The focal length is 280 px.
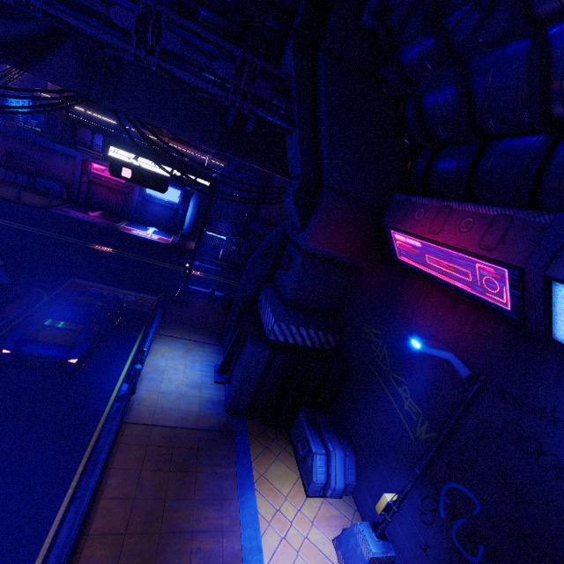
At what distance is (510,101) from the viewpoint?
5203mm

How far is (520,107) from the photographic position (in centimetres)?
512

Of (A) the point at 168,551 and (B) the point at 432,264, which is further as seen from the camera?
(B) the point at 432,264

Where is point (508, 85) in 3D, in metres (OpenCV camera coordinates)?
(4.13, -3.60, 5.15)

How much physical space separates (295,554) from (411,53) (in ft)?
39.4

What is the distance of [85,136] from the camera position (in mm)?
31828

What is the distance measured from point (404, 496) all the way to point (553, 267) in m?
5.56

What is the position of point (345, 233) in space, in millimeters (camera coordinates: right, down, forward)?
(2055, -1545, 9070)

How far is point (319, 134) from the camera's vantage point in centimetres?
830

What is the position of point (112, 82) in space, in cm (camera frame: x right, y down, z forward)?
(-611, -719, 1016)

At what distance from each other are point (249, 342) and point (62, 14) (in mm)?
9661

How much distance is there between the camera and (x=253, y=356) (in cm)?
935

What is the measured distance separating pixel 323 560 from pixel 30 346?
9667mm

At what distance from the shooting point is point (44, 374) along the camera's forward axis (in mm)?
9031

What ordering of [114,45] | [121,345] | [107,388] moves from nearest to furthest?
[114,45]
[107,388]
[121,345]

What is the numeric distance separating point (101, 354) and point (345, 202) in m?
10.4

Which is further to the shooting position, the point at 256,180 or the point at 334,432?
the point at 256,180

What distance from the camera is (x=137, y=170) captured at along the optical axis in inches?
539

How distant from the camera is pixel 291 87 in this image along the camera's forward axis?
8.20 meters

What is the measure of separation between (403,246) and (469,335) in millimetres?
3148

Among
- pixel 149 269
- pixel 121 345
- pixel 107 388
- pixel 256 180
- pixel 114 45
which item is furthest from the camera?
pixel 256 180

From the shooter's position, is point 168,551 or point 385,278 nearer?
point 168,551

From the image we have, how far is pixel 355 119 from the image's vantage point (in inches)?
311
